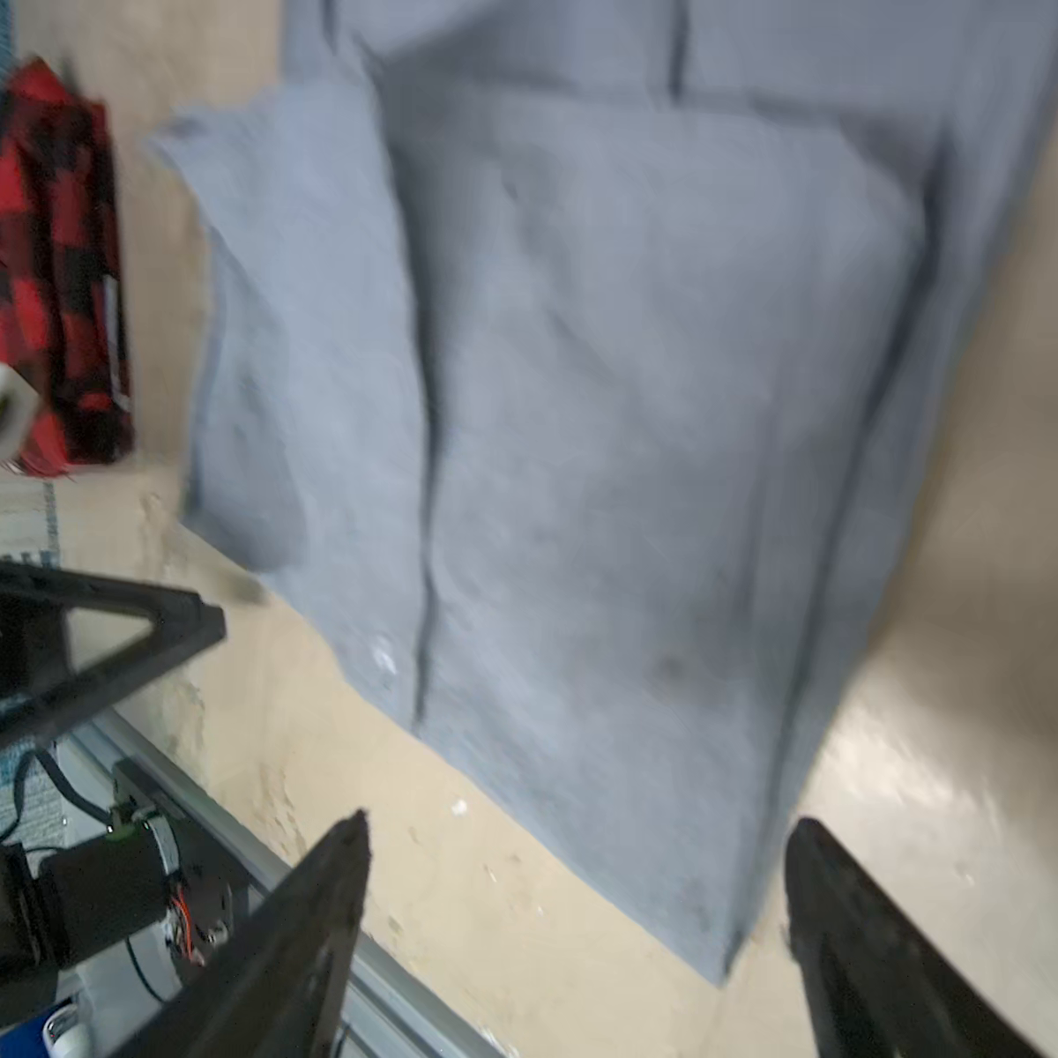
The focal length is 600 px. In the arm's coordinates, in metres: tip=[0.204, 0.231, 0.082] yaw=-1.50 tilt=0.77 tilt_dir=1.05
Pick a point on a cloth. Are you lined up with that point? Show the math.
Cloth: pixel (606, 248)
Going straight down, the gripper lands at: (716, 742)
Offset right in the image ≈ -0.017 m
Offset up in the image ≈ 0.102 m
Image right, in the arm's axes = (cos(yaw), sin(yaw)) = (cos(-1.50), sin(-1.50)) = (0.071, -0.997)
Image up, in the arm's axes = (-sin(yaw), cos(yaw)) = (0.997, 0.071)
Move = offset right × image right + offset up × image up = -0.017 × (0.071, -0.997) + 0.102 × (0.997, 0.071) = (0.100, 0.024) m
Target = tip + move = (0.204, 0.231) + (0.100, 0.024) = (0.304, 0.255) m
Length of the move = √(0.100² + 0.024²) = 0.103 m
Lined up (within 0.02 m)? 0.103 ≥ 0.02, so no
